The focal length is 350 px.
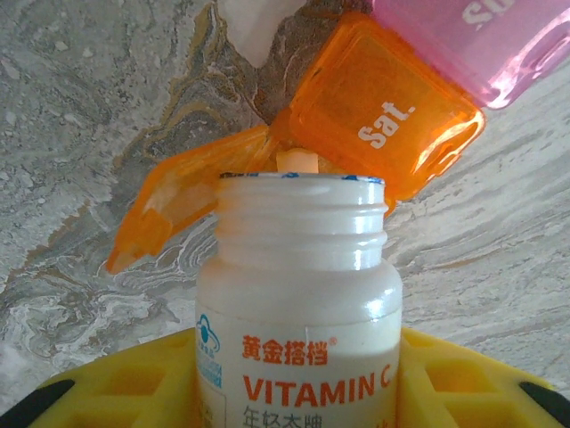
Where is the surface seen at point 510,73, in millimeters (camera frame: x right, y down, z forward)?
(46, -29, 71)

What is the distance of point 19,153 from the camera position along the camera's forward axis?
0.12m

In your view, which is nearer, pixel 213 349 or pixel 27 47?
pixel 213 349

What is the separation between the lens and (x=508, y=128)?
0.10 meters

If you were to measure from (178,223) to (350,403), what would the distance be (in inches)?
2.36

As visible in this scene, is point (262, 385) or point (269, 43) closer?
point (262, 385)

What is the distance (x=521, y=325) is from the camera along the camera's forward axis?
0.16m

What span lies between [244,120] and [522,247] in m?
0.11

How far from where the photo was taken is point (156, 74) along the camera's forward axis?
3.85 inches

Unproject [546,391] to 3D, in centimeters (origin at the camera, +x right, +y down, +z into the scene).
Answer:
(4.8, 3.3, 6.5)

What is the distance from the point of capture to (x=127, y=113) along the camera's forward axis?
0.10 m

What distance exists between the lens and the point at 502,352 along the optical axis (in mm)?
172

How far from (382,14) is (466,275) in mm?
111

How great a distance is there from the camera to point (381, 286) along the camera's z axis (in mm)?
67

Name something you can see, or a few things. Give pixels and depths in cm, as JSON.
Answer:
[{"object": "white plastic bottle", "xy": [298, 294], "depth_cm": 6.1}]

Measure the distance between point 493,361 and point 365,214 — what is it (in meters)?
0.04

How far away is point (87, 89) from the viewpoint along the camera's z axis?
0.10 meters

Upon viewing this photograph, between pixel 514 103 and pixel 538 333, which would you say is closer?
pixel 514 103
